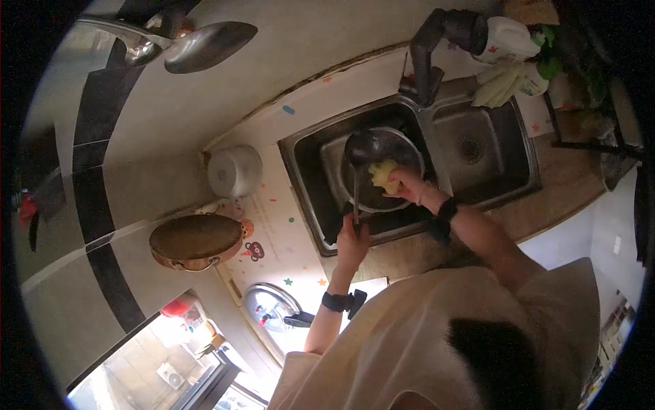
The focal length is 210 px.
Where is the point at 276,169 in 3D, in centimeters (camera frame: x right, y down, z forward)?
(-15.9, -12.8, 57.6)

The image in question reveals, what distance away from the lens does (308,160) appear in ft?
2.441

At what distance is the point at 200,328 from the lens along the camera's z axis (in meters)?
0.553

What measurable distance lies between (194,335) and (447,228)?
0.831 m

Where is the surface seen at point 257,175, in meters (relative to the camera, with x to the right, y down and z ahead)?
(-0.222, -0.117, 0.595)

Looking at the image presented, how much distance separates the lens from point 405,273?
543mm

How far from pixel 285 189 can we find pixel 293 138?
0.484 feet

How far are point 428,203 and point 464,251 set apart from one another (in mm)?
133

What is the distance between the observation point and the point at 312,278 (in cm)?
63.5

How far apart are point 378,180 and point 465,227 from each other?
0.253 meters

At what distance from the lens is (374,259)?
0.580m

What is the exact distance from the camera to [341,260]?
436 mm

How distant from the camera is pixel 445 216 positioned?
392 millimetres

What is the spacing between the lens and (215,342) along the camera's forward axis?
1.904 ft

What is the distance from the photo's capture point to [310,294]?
25.65 inches

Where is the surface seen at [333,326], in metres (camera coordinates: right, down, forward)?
(0.004, 0.248, 0.416)
